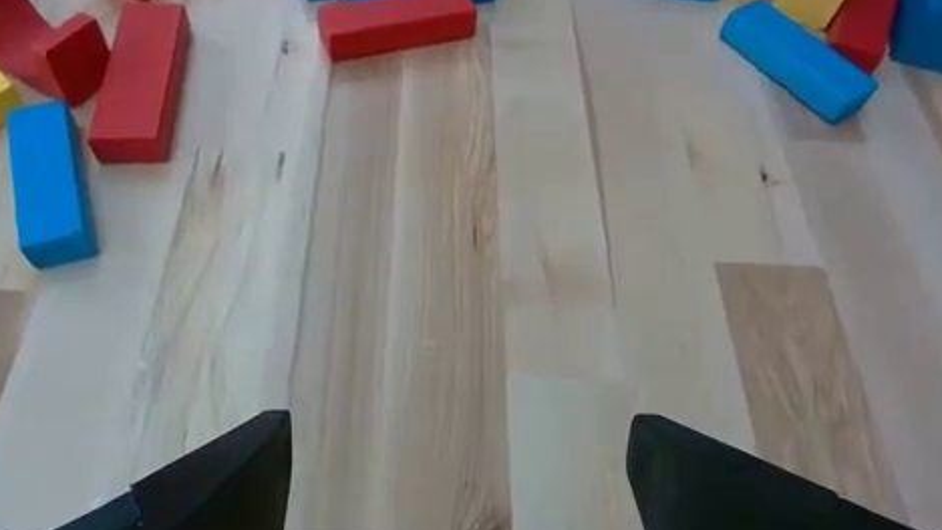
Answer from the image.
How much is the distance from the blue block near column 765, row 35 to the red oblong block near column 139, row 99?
Roughly 299 millimeters in a straight line.
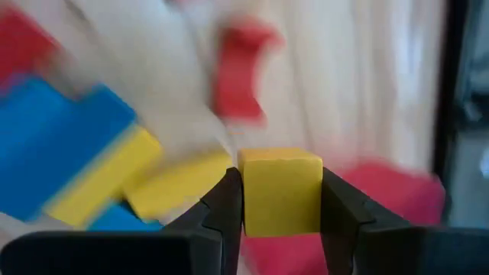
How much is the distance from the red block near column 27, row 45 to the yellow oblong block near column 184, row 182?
Roughly 115 millimeters in a straight line.
